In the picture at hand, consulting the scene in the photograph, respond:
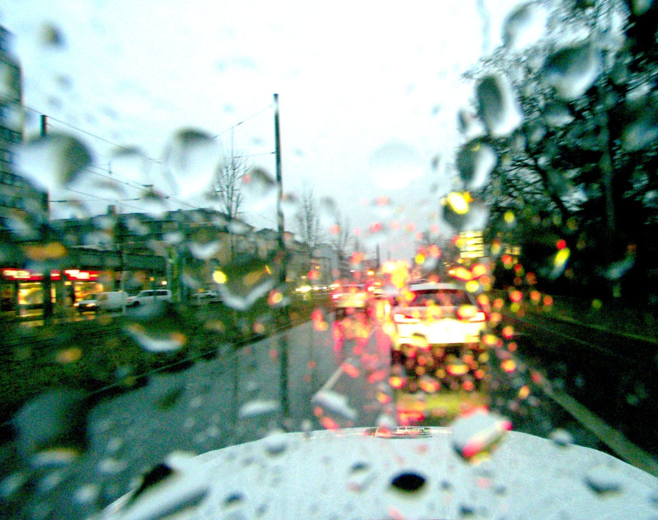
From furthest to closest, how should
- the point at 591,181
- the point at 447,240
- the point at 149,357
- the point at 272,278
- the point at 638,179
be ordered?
the point at 272,278, the point at 447,240, the point at 591,181, the point at 638,179, the point at 149,357

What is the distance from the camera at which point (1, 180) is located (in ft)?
197

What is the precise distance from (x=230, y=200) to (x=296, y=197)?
10.9m

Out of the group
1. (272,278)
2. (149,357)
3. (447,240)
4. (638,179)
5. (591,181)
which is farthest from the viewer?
(272,278)

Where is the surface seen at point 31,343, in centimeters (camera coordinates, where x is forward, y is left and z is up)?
(1296, 820, -237)

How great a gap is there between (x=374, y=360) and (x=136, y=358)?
4.69 m

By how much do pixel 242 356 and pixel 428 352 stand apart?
4.15m

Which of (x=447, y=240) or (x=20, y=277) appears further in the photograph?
(x=20, y=277)

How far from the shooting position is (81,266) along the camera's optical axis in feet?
187

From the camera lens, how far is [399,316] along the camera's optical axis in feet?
23.5

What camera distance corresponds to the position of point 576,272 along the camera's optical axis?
1445cm

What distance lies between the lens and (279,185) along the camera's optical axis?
19.0 metres

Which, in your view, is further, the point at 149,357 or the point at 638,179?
the point at 638,179

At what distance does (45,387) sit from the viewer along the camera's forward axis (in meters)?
6.63

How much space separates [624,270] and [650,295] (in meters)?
2.55

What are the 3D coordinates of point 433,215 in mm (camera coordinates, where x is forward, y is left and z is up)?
(33826, -9092, 3776)

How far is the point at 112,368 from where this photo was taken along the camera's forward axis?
7.74 m

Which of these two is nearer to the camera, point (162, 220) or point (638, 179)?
point (638, 179)

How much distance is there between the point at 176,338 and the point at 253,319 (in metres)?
5.38

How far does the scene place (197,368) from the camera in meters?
8.21

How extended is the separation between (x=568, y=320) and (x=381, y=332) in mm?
7640

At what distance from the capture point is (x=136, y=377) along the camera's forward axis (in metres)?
6.98

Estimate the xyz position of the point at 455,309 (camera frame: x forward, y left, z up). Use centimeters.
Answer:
(691, -227, -86)
